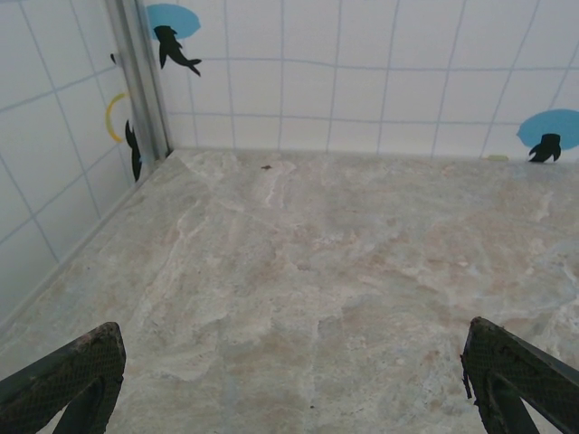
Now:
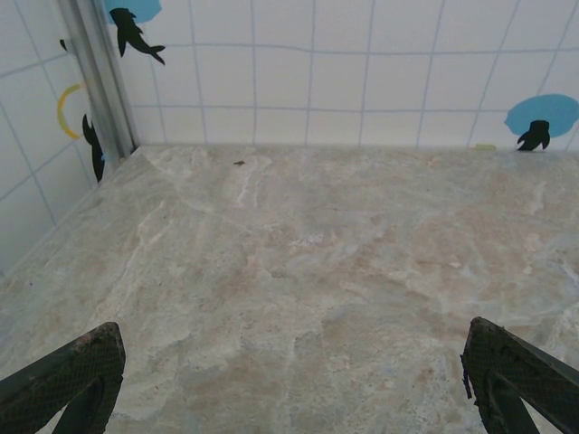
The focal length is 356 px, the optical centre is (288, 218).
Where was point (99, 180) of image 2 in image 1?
[136, 179]
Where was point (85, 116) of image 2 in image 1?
[127, 121]
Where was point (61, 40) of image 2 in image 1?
[112, 54]
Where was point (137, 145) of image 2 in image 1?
[172, 148]
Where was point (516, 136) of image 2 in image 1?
[527, 148]
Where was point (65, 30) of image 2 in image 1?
[115, 45]
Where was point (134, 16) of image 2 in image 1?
[175, 33]
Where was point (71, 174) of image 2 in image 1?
[114, 173]
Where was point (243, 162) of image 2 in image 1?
[270, 166]
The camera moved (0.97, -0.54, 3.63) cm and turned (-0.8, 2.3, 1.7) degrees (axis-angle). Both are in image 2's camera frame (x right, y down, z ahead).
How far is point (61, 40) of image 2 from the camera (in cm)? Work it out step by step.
In image 1: (112, 54)
Lens distortion: small
Corrected for the turn = (112, 54) rotated by (0.8, -2.3, -1.7) degrees = (88, 50)
Parallax in x = 88 - 61 = 27 px
Pixels from centre = 88 - 288 = -200 px
Depth = (focal length · move right - pixels from centre · move ahead) / parallax = (356 · 0.97 - (-200) · 3.63) / 27 = (345.32 - (-726)) / 27 = 1071.32 / 27 = 39.7 cm
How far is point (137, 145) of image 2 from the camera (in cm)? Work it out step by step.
In image 1: (172, 148)
Lens distortion: small
Corrected for the turn = (172, 148) rotated by (0.8, -2.3, -1.7) degrees = (153, 146)
Parallax in x = 153 - 137 = 16 px
Pixels from centre = 153 - 288 = -135 px
Depth = (focal length · move right - pixels from centre · move ahead) / parallax = (356 · 0.97 - (-135) · 3.63) / 16 = (345.32 - (-490.05)) / 16 = 835.37 / 16 = 52.2 cm
